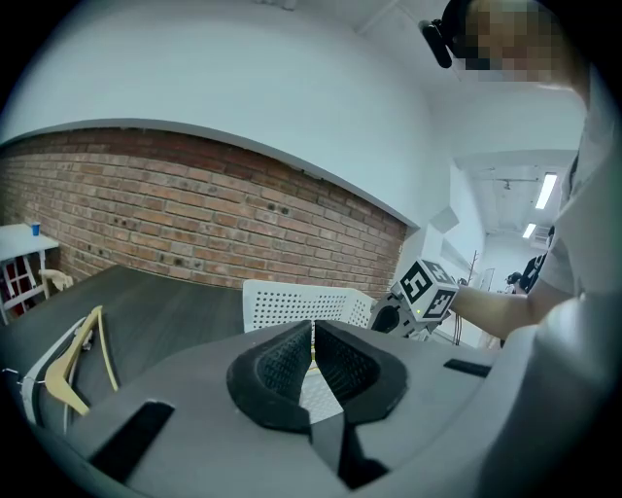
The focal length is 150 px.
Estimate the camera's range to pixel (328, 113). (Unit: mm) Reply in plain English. Pixel (328, 113) appears at a camera distance of 598 mm.
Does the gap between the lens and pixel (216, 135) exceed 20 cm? yes
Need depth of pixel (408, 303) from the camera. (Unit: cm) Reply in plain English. The range from the camera to pixel (408, 303) is 20.3 cm.
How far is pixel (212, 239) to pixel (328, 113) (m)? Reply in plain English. As the crow flies, pixel (212, 239) to pixel (328, 113) is 0.858 m.
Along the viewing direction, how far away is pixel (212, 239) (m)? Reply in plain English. The distance from the camera to pixel (212, 239) is 0.603 m.
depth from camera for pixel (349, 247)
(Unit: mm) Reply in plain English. From the viewpoint of this photo, pixel (349, 247) is 938 mm away.
